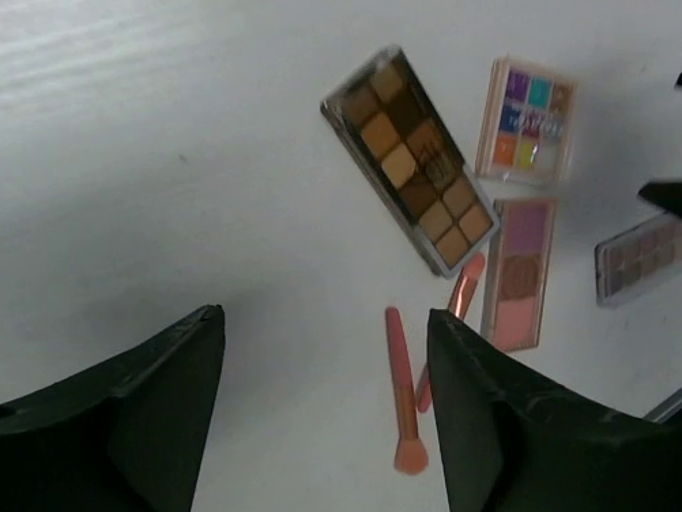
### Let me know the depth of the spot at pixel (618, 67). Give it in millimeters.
The camera is 364 mm from the spot at pixel (618, 67).

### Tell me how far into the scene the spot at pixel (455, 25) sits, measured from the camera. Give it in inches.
Roughly 11.7 in.

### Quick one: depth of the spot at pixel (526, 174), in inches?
The camera is 13.4 in from the spot at pixel (526, 174).

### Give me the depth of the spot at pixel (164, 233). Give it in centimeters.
It's roughly 24.9 cm from the lens.

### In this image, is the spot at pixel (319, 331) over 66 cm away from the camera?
nope

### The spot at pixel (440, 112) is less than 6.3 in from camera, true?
nope

